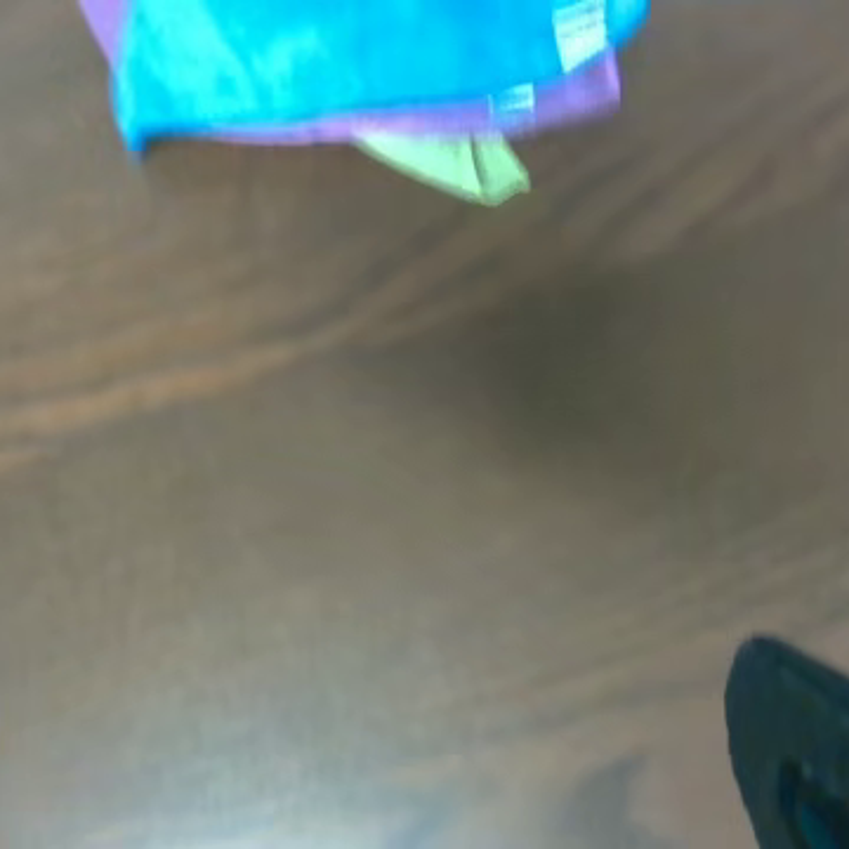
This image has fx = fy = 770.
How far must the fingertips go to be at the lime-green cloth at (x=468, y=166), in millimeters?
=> 281
